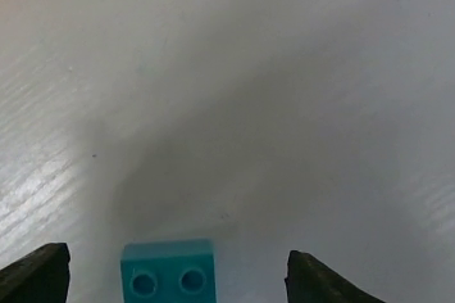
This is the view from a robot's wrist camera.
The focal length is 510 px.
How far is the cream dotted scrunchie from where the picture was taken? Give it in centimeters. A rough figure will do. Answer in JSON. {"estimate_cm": null}
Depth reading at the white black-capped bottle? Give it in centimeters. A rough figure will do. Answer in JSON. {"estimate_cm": null}
